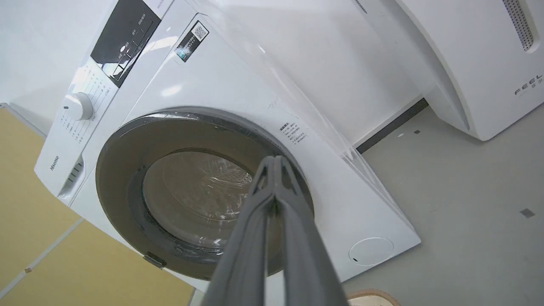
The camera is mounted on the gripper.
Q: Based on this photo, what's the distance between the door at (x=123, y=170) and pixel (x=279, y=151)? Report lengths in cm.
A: It comes to 33.5 centimeters.
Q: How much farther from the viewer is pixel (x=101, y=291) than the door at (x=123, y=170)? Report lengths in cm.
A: It's 44.6 centimeters deeper.
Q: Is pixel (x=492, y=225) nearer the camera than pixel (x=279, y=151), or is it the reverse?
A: Going with pixel (x=279, y=151).
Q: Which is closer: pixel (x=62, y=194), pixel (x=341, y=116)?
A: Pixel (x=62, y=194) is in front.
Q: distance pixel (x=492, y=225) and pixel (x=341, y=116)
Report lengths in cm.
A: Close to 59.2 centimeters.
